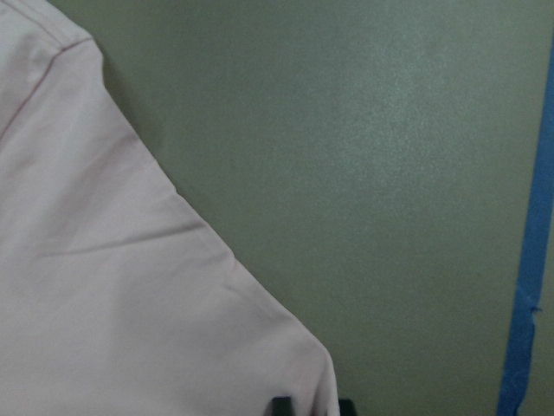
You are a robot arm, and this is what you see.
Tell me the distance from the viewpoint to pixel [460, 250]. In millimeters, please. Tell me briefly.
The range from the camera to pixel [460, 250] is 163 millimeters.
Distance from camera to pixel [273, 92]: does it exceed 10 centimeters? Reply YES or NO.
YES
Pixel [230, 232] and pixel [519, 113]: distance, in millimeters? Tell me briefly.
Pixel [230, 232] and pixel [519, 113] sit about 135 millimeters from each other.
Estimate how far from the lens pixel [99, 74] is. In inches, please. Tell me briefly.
Seen from the camera, pixel [99, 74] lies at a depth of 6.9 inches.
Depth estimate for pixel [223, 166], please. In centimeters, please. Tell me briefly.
In camera coordinates, pixel [223, 166] has a depth of 17.1 centimeters.
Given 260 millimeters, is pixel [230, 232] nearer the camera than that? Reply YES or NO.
YES
